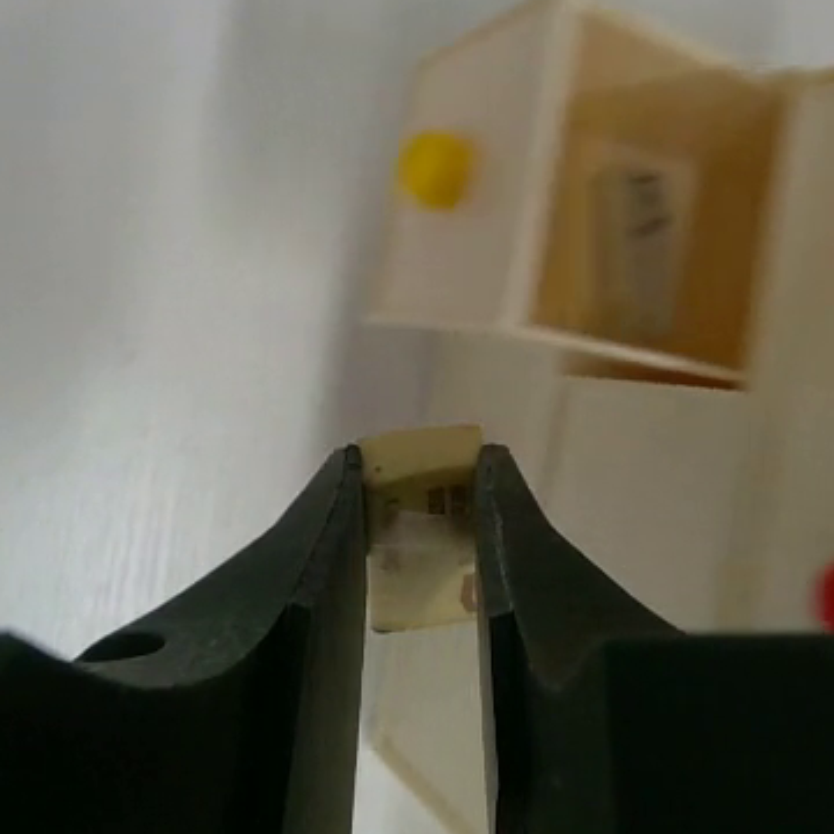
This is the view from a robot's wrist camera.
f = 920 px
If the rule is 'grab the small cream block at pixel (425, 522) unless it is closer to the camera than the yellow knob', should the small cream block at pixel (425, 522) be grabbed? No.
A curtain is lowered over the photo from its top edge. Which of the yellow knob or the small cream block at pixel (425, 522) gets covered first? The yellow knob.
With only the camera's flash lighting them and equally reflective surfaces, which should I tell someone will look dimmer, the small cream block at pixel (425, 522) or the yellow knob? The yellow knob.
Going from the bottom of the image toward the top, which do you get to later: the small cream block at pixel (425, 522) or the yellow knob? The yellow knob.
